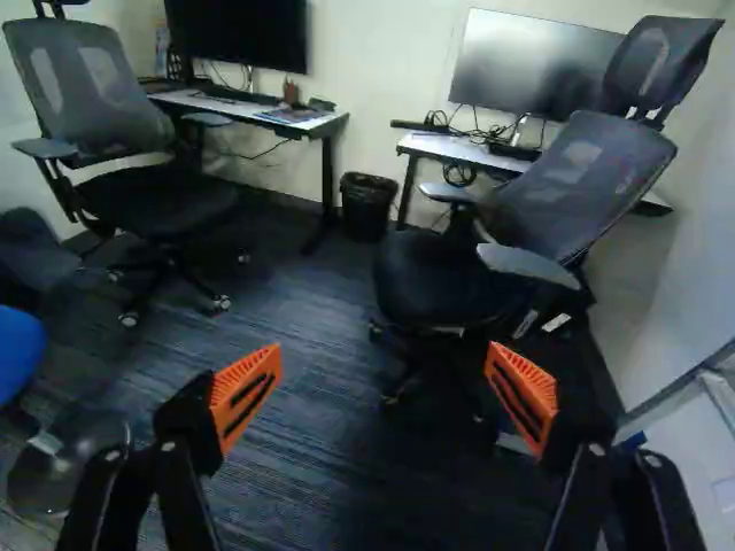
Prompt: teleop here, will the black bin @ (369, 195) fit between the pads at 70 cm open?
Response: Yes

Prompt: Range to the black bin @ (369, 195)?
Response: About 172.1 cm

